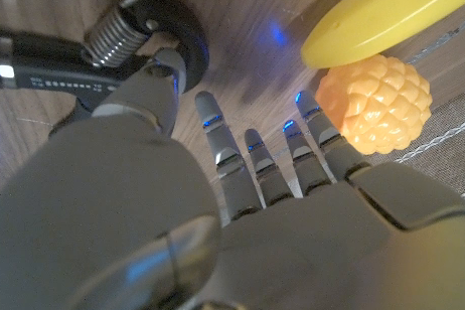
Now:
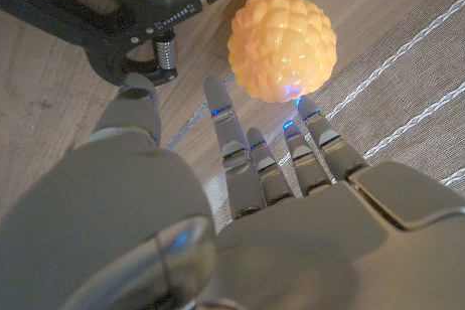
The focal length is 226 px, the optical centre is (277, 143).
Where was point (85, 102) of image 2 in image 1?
[250, 123]
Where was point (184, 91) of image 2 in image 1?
hidden
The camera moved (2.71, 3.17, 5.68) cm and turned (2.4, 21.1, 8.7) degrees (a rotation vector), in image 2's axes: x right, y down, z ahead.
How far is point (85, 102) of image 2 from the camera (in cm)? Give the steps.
Match in image 1: (250, 123)
Lens distortion: small
Corrected for the turn = (250, 123) rotated by (-2.4, -21.1, -8.7) degrees = (155, 142)
Disparity in x = 155 - 85 = 70 px
Pixels from centre = 155 - 277 = -122 px
Depth = (focal length × move right - pixels from centre × move ahead) / disparity = (226 × 2.71 - (-122) × 5.68) / 70 = (612.46 - (-692.96)) / 70 = 1305.42 / 70 = 18.6 cm
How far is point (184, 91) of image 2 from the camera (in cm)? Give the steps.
Match in image 1: hidden, so can't triangulate
Depth ≈ 24.0 cm
